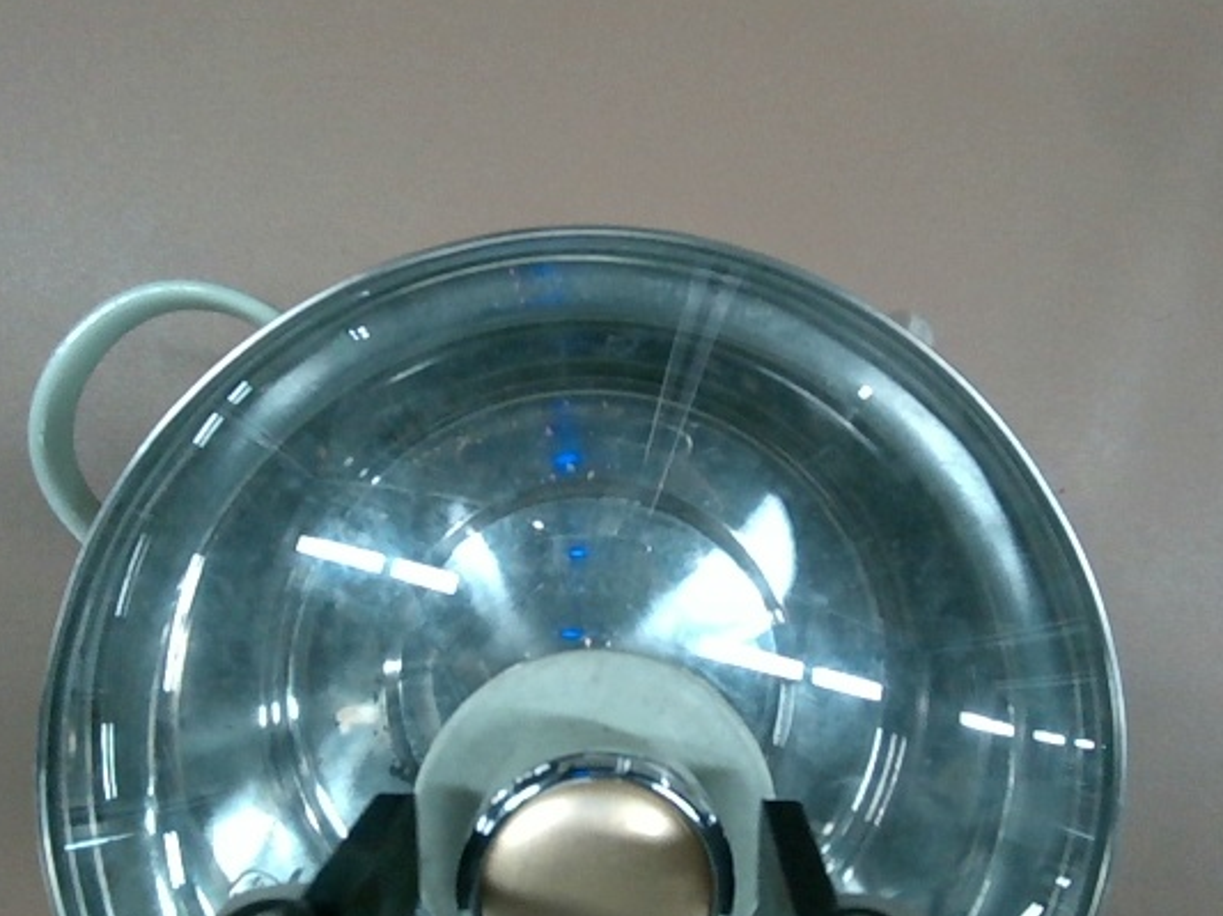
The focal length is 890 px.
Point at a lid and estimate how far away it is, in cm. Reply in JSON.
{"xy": [515, 448], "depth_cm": 21.2}
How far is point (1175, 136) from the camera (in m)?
0.336
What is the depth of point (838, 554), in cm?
21.2
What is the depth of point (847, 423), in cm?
19.9
